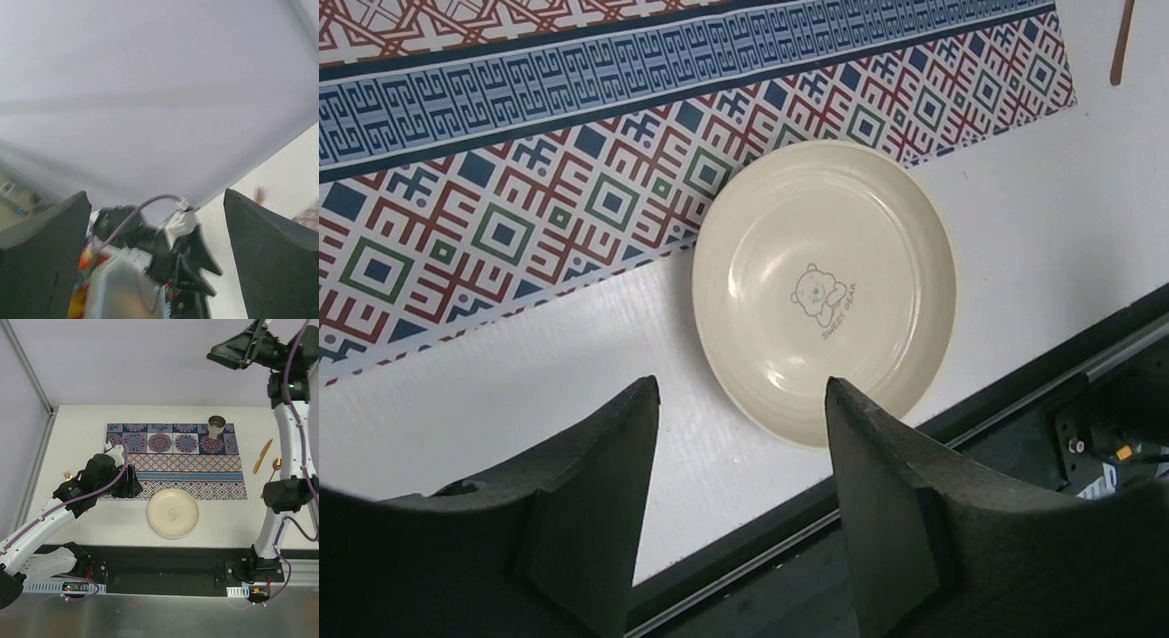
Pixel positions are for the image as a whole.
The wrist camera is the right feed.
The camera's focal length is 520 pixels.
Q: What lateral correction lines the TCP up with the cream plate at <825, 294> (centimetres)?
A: 5.5 cm to the right
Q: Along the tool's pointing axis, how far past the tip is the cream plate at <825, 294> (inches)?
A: 6.5 in
